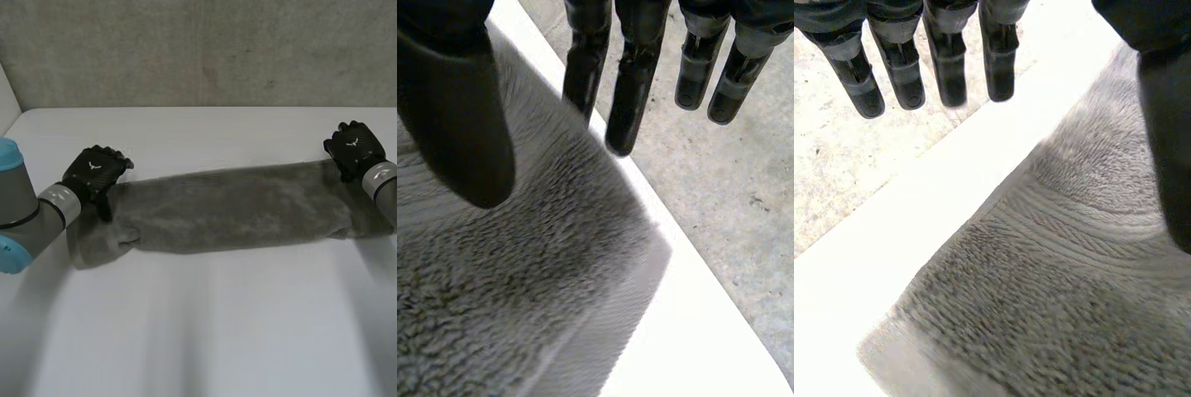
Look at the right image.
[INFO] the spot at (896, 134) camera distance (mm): 535
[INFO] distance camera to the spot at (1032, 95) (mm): 476
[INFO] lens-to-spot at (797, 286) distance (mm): 389
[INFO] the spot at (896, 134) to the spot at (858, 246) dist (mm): 219
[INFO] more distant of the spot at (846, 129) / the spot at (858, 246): spot at (846, 129)
